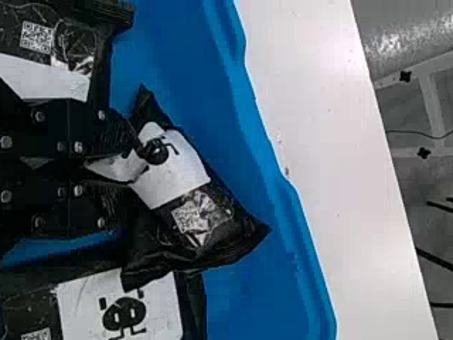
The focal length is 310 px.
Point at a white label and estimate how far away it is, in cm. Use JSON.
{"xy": [104, 315], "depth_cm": 18.3}
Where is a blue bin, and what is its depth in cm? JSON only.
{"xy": [177, 55], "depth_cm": 20.2}
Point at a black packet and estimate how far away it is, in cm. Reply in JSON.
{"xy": [198, 233], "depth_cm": 17.1}
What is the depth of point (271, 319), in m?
0.226
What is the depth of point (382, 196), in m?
0.335
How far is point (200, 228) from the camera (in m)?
0.172
